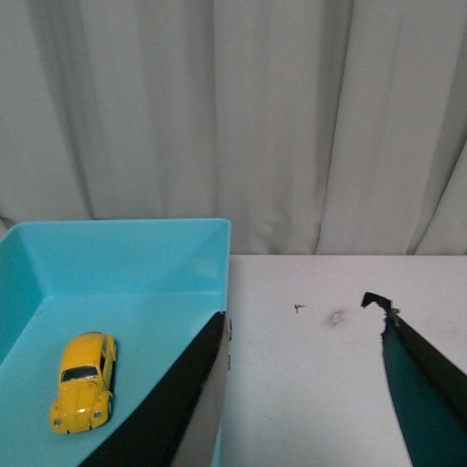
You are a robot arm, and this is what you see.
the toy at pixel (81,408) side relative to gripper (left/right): left
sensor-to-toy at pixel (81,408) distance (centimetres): 33.1
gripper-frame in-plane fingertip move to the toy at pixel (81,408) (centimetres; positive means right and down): -15.6, 22.4
